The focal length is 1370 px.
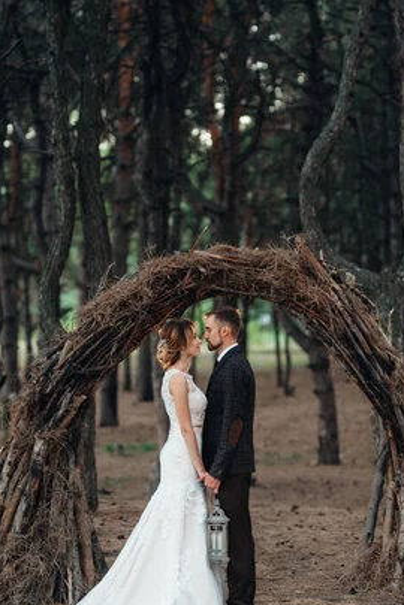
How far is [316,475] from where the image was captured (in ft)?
62.9

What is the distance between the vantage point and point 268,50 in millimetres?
21128

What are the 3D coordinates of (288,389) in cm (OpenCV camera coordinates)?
(184, 186, 2933)

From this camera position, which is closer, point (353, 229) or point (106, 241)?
point (106, 241)

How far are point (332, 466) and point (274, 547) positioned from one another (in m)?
8.57

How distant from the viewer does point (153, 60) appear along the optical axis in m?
16.5

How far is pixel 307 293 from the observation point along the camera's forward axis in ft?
30.4

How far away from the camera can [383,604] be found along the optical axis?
352 inches

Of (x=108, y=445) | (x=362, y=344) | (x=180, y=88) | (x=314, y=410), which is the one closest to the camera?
(x=362, y=344)

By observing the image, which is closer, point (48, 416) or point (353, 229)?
point (48, 416)

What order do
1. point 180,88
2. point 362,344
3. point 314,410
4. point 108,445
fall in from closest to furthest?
point 362,344 < point 180,88 < point 108,445 < point 314,410

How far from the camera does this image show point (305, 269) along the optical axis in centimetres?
940

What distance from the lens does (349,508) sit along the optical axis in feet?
49.4

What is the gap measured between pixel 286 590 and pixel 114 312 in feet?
7.56

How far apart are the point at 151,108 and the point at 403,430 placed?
28.5ft

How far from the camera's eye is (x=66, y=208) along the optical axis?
12939 millimetres

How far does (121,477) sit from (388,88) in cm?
720

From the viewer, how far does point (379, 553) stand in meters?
9.61

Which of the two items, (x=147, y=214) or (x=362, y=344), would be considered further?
(x=147, y=214)

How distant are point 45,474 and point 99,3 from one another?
5.83 m

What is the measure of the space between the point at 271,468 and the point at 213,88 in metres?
6.34

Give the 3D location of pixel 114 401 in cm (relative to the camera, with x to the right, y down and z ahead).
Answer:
(-155, 175, 2439)

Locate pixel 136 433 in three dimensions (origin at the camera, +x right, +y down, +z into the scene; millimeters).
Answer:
(-1120, 2267, 23631)
